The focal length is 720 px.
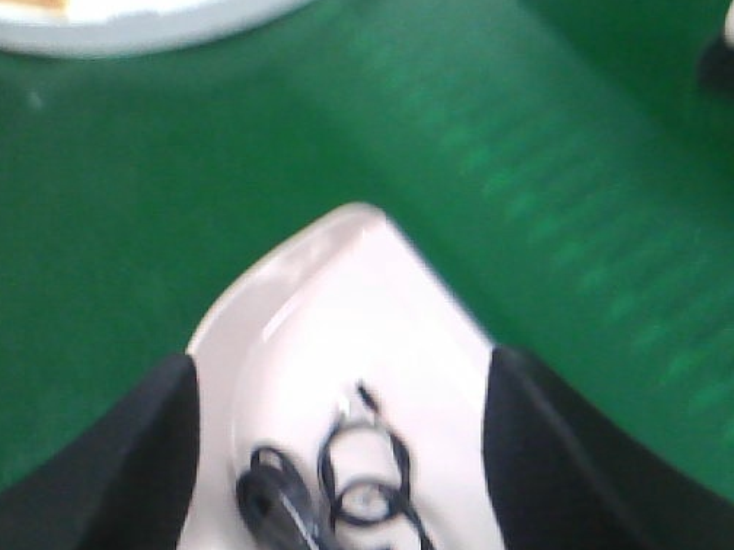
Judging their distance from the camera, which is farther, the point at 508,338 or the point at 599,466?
the point at 508,338

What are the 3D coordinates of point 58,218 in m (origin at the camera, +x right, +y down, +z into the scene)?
(-0.193, -0.035, 0.445)

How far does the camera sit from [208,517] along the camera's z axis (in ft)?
1.094

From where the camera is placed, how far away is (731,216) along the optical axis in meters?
0.405

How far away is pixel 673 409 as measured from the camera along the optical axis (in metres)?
0.368

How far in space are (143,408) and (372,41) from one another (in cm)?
42.1

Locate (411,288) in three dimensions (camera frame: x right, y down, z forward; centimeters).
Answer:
(2.5, 0.8, 40.1)

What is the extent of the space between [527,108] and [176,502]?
389 mm

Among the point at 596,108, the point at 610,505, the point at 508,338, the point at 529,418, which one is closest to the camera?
the point at 610,505

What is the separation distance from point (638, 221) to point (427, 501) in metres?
0.192

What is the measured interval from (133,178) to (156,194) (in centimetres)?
2.2

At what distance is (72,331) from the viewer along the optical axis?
414 millimetres

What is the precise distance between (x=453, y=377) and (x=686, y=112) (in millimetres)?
217

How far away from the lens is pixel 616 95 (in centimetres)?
44.4

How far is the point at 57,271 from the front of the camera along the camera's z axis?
430 millimetres

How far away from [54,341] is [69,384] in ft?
0.095

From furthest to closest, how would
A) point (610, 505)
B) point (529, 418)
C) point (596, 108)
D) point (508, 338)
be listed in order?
point (596, 108) → point (508, 338) → point (529, 418) → point (610, 505)

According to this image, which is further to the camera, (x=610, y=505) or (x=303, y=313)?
(x=303, y=313)

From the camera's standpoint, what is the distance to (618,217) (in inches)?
16.18

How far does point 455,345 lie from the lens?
0.387 meters

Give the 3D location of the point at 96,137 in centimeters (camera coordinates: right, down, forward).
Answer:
(-17.9, -9.1, 46.8)

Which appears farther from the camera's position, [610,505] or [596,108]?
[596,108]

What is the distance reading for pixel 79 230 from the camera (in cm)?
44.0
